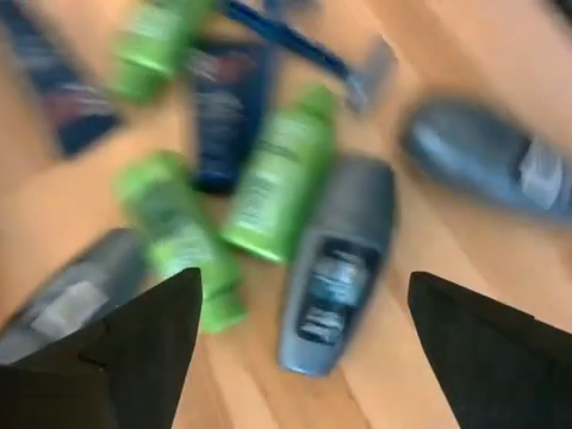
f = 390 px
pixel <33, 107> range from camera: 22.2 centimetres
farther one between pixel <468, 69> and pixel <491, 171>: pixel <468, 69>
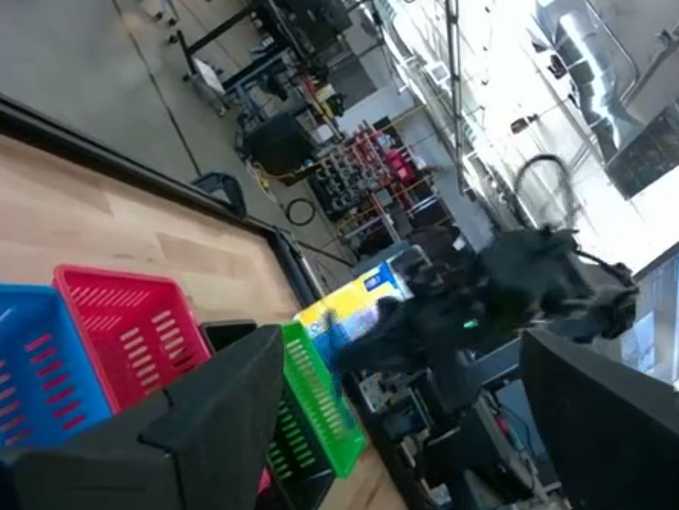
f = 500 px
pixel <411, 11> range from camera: 453.9 centimetres
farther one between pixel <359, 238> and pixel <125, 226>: pixel <359, 238>
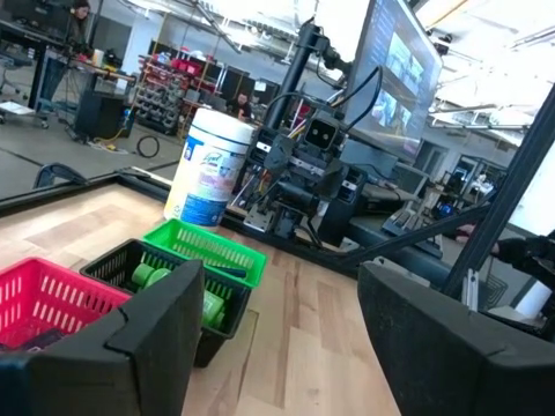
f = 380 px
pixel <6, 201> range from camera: 49.0 centimetres
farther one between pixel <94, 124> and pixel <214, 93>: pixel <214, 93>
